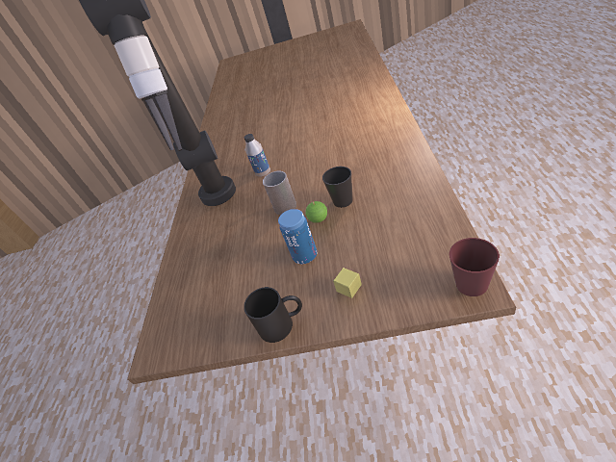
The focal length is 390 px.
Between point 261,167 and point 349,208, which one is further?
point 261,167

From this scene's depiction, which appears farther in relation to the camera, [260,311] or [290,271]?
[290,271]

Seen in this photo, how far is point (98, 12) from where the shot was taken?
2.394 ft

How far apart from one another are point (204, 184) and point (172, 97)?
0.302 metres

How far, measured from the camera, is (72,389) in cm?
197.3

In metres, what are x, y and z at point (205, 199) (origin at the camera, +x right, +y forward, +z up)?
(-0.331, 1.259, 0.101)

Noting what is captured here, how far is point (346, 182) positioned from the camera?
104.5 centimetres

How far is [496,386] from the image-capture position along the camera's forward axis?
1490 mm

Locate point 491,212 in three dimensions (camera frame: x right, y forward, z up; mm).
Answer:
(993, 2109, 102)

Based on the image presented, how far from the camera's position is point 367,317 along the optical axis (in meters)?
0.842

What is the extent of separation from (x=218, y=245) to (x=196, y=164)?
26.1 centimetres

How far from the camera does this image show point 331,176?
3.639 feet

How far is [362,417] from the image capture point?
1.532 metres

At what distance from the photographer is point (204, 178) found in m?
1.226

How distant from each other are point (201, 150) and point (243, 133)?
46.3 cm

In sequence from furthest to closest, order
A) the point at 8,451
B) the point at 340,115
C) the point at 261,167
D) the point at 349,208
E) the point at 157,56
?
the point at 8,451
the point at 340,115
the point at 261,167
the point at 349,208
the point at 157,56

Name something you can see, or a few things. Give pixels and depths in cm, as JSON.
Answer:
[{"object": "cup", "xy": [341, 190], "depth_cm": 105.8}, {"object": "mug", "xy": [279, 192], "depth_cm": 109.7}, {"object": "jar", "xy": [297, 236], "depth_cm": 92.2}]

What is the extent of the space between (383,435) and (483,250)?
0.992 m
